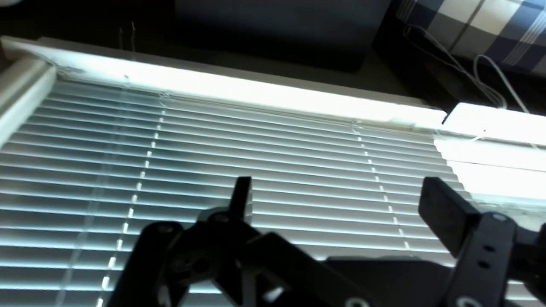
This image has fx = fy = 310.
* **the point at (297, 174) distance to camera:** 0.532 meters
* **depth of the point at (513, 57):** 0.823 meters
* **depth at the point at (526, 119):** 0.718 meters
